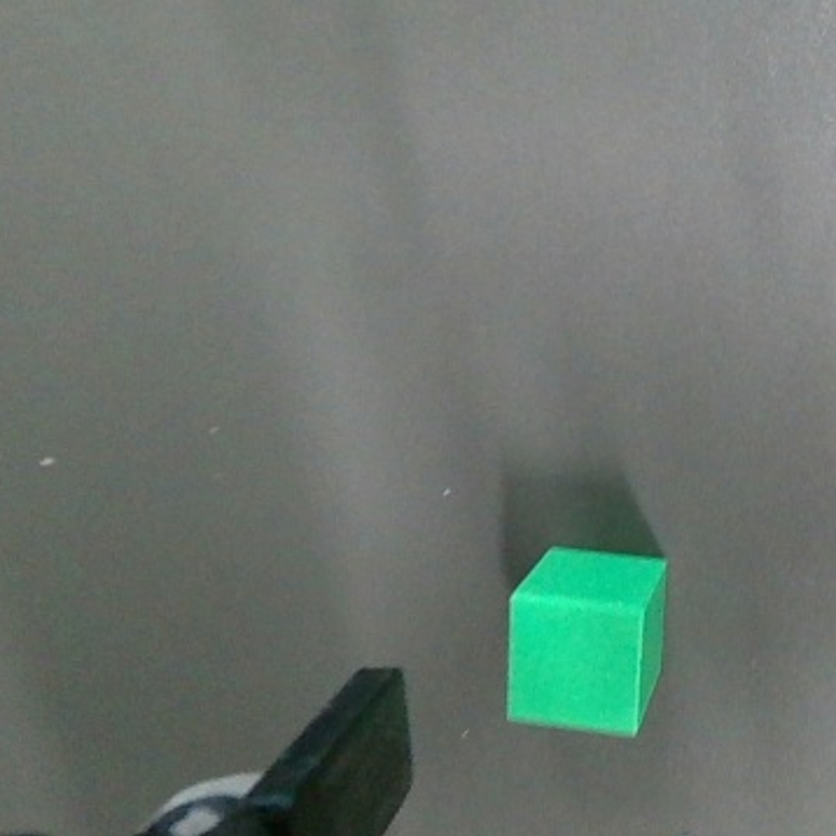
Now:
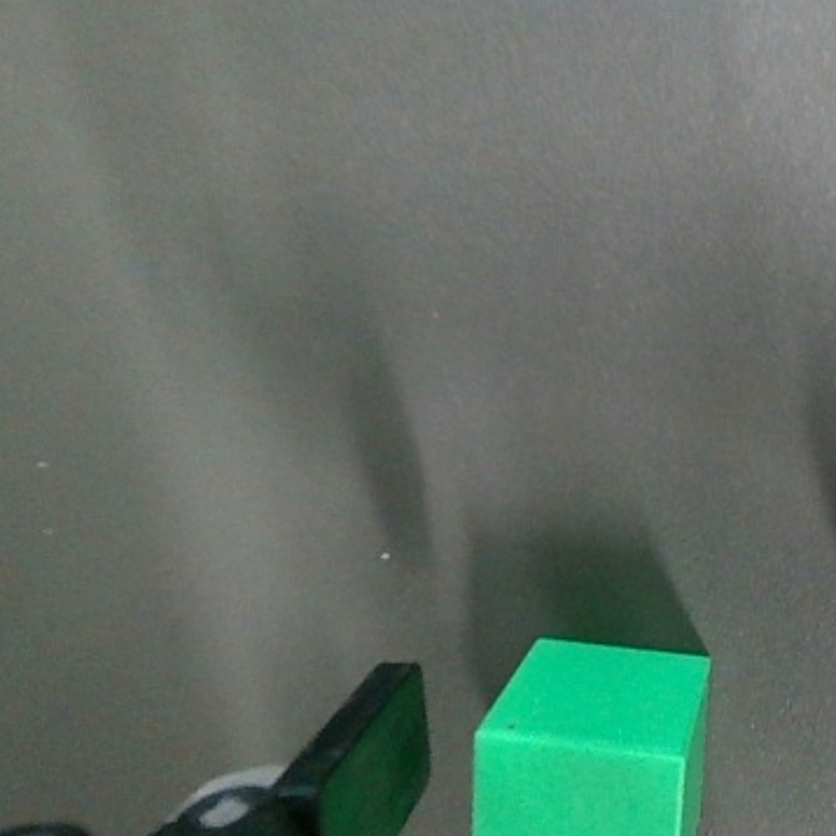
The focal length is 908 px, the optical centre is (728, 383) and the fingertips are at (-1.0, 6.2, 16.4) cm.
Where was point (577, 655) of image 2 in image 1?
[576, 558]
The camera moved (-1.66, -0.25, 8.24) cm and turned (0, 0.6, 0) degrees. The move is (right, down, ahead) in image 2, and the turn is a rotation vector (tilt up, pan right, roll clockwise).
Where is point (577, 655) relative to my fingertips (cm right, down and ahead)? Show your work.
In image 1: (576, 558)
Lens distortion: small
Without the rotation = (576, 558) rotated by (0, -0.6, 0) degrees = (566, 558)
Disparity in y = 558 − 655 = -97 px
Pixels from centre = 558 − 383 = 175 px
Depth = (focal length × move down − pixels from centre × move ahead) ÷ disparity = (908 × (-0.25) − 175 × 8.24) ÷ (-97) = (-227 − 1442) ÷ (-97) = -1669 ÷ (-97) = 17.2 cm
Right of the camera = (x − centre x) × depth ÷ focal length = (577 − 728) × 17.2 ÷ 908 = -2.9 cm
Down from the camera = (y − centre y) × depth ÷ focal length = (655 − 383) × 17.2 ÷ 908 = 5.2 cm
Offset = (right, down, depth) − fingertips = (-2.9, 5.2, 17.2) − (-1.0, 6.2, 16.4) = (-1.9, -1.0, 0.8) cm
Between the fingers? maybe
